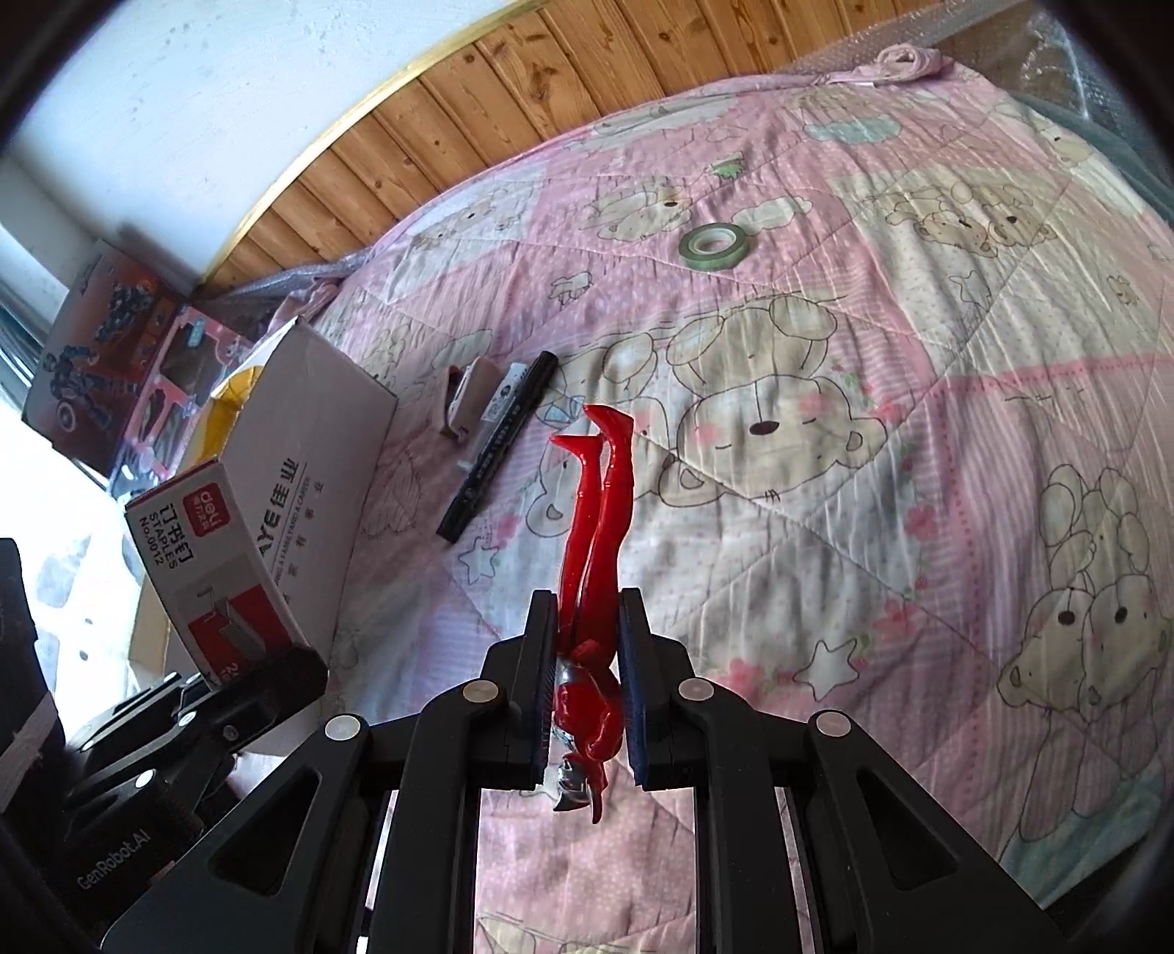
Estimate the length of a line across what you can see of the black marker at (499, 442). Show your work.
Physical span ≈ 13.4 cm
Opposite edges: (445, 539), (550, 353)
Span in pixels = √((550 - 445)² + (539 - 353)²) = 214 px
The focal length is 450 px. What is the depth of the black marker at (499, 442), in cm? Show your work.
Distance from the camera = focal length · physical span / span in pixels = 450 · 13.4 / 214 = 28.2 cm
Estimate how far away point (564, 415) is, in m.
0.267
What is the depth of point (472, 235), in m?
0.473
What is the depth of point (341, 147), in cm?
46.9
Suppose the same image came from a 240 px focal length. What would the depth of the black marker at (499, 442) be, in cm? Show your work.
Distance from the camera = focal length · physical span / span in pixels = 240 · 13.4 / 214 = 15.0 cm
